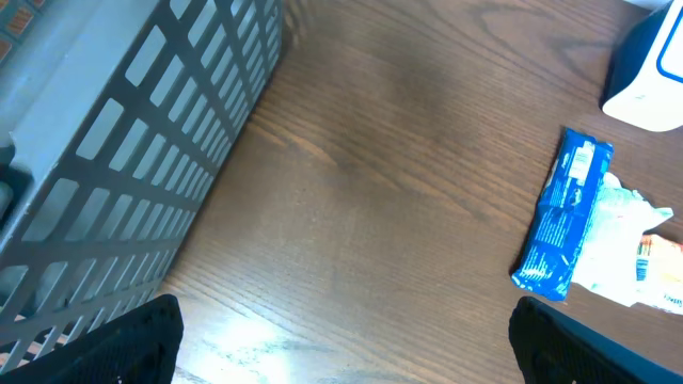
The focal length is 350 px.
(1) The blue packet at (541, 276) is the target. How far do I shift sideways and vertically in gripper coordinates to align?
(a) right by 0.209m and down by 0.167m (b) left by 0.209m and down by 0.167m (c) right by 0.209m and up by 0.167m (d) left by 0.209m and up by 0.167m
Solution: a
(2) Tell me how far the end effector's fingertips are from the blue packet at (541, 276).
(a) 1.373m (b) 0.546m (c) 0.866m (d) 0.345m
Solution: d
